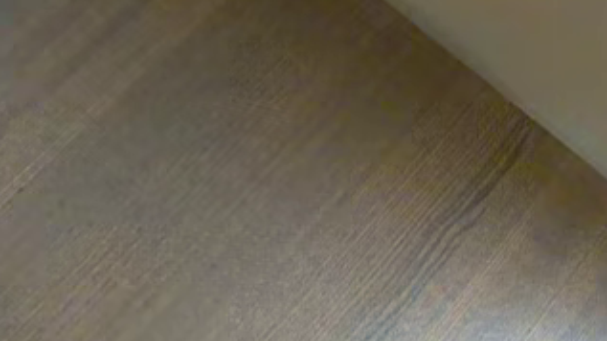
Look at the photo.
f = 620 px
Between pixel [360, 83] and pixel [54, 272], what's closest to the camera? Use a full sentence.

Of pixel [360, 83] and pixel [54, 272], nearest the camera position is pixel [54, 272].

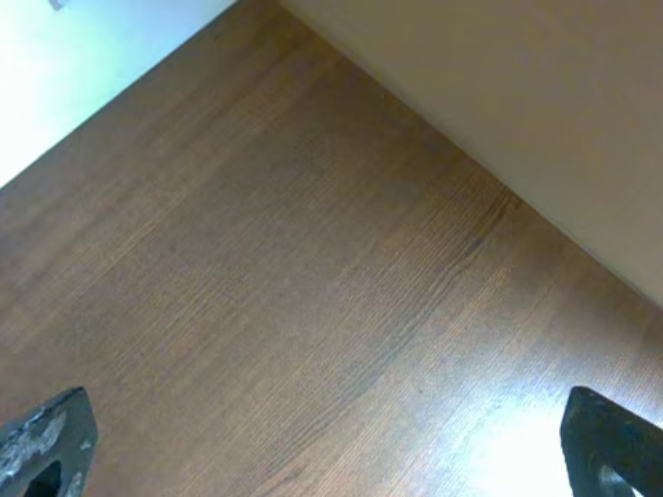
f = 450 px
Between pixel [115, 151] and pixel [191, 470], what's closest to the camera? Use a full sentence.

Of pixel [115, 151] and pixel [191, 470], nearest the camera position is pixel [191, 470].

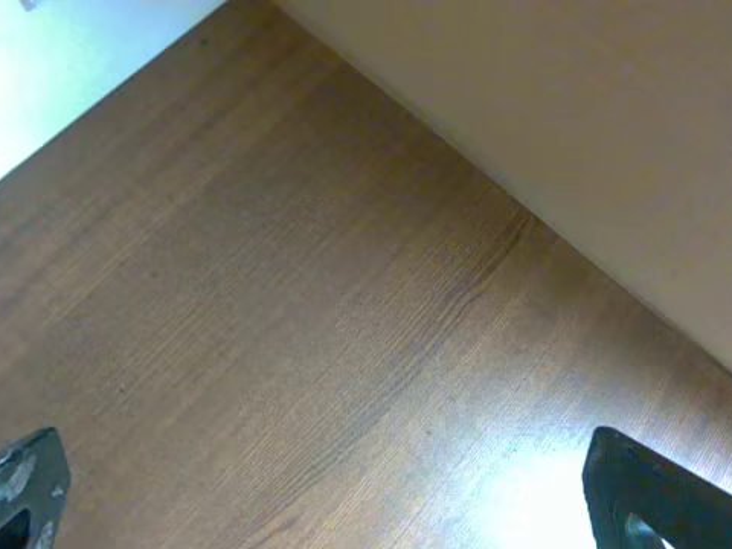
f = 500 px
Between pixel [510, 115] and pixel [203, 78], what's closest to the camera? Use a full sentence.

Of pixel [510, 115] and pixel [203, 78], nearest the camera position is pixel [510, 115].

